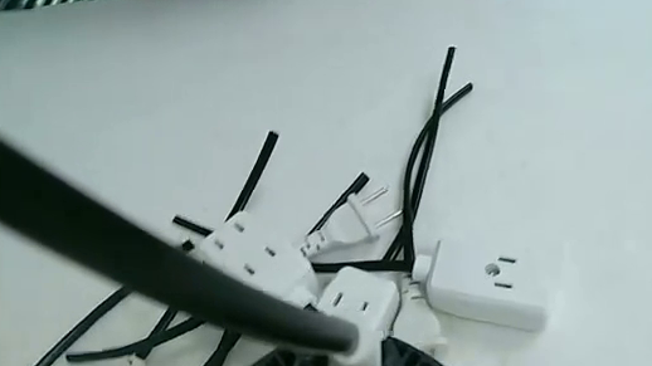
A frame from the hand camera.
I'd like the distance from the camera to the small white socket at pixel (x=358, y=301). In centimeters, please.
23.9
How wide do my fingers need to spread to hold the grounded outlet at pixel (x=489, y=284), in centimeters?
3.4
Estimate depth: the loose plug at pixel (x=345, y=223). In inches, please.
10.8
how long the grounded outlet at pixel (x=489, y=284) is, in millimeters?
57
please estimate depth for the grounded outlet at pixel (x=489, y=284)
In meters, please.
0.237
